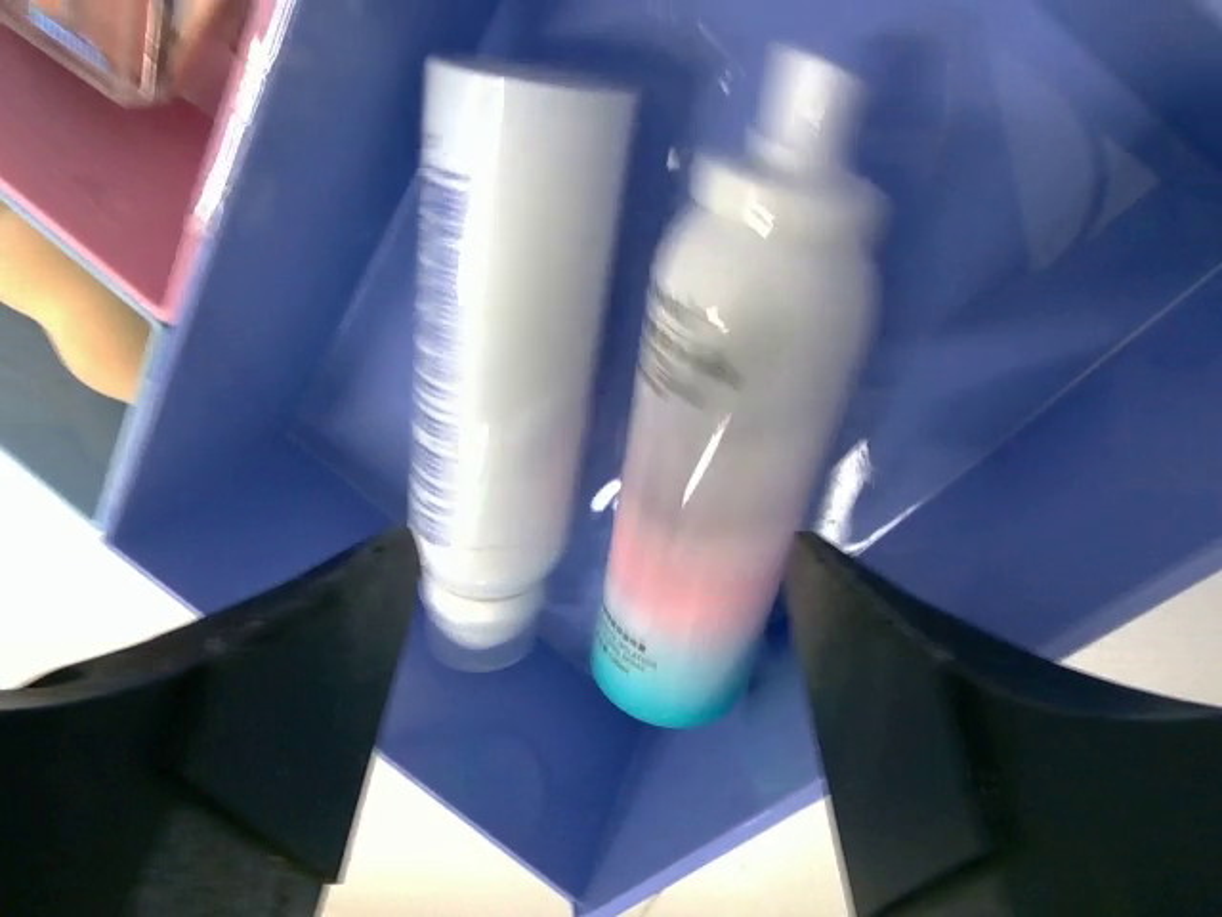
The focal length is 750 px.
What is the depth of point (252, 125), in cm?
13.1
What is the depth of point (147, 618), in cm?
33.0
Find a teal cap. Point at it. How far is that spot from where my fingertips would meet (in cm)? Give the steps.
Where the fingertips would meet: at (598, 549), depth ~ 14.9 cm
Teal cap: at (673, 688), depth ~ 18.8 cm
Forward = object depth - fingertip depth = 18.8 - 14.9 = 3.9 cm
Right of the fingertips ~ 1.7 cm
Down from the fingertips ~ 4.0 cm
Distance = sqrt(forward**2 + right**2 + down**2) = sqrt(3.9**2 + 1.7**2 + 4.0**2) = 5.8 cm
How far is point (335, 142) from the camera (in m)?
0.156
